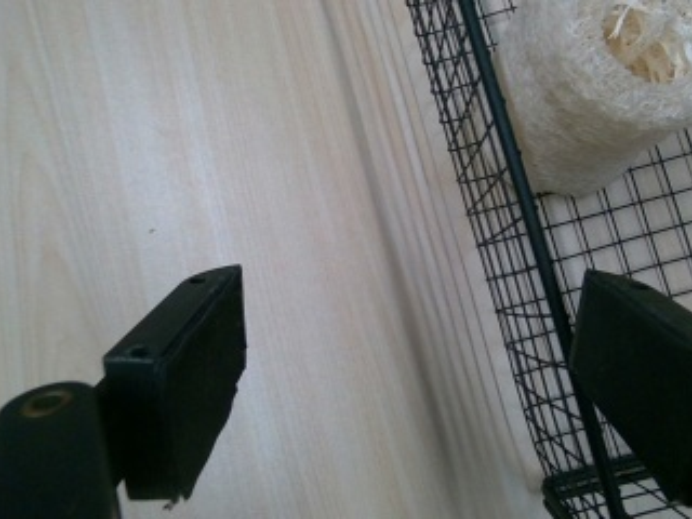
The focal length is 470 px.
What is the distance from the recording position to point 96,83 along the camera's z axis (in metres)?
0.21

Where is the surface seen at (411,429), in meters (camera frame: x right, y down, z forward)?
(0.026, 0.067, 0.184)

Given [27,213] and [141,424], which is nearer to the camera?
[141,424]

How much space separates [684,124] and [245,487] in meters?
0.19

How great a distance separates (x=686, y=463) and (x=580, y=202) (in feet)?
0.46

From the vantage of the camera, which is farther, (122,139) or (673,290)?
(122,139)

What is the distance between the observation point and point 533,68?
0.416ft

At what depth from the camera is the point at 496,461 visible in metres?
0.18

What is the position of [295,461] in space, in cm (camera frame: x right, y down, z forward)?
(-2.0, 8.0, 18.6)

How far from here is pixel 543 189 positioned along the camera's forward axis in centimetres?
17.8

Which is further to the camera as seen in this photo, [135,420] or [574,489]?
[574,489]

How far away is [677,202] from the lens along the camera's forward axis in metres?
0.18

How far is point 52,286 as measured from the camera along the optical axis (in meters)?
0.20

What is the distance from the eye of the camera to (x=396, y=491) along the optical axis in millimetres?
182

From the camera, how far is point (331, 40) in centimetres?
20.1

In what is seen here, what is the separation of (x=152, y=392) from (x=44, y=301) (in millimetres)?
168

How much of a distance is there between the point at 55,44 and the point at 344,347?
18.4 cm

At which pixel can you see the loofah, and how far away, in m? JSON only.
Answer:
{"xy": [608, 87], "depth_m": 0.111}
